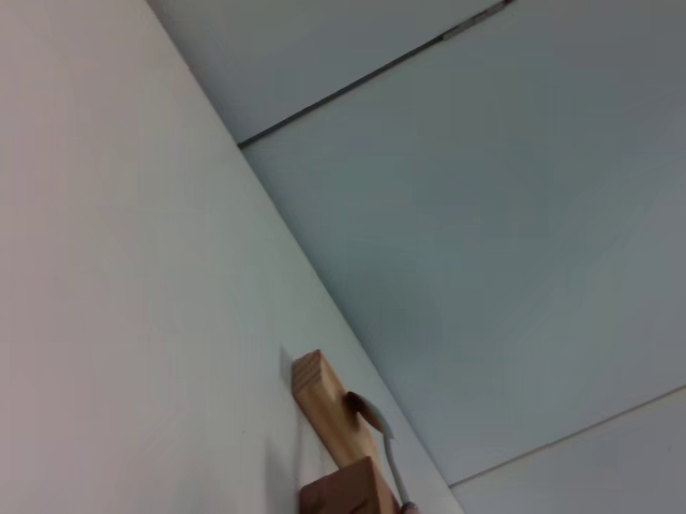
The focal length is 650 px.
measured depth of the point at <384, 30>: 445 millimetres
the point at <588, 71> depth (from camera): 466 millimetres
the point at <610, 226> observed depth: 522 millimetres
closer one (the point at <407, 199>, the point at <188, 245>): the point at <188, 245>
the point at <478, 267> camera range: 528 millimetres
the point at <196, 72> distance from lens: 448 millimetres
